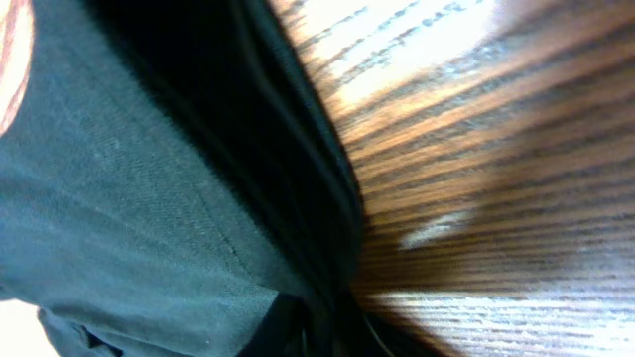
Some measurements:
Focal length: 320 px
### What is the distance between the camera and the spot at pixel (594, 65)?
4.0 centimeters

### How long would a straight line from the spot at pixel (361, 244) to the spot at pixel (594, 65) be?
5.5 centimeters

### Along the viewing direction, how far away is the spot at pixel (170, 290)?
14.2 centimeters

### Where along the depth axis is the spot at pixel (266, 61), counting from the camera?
6.1 centimeters

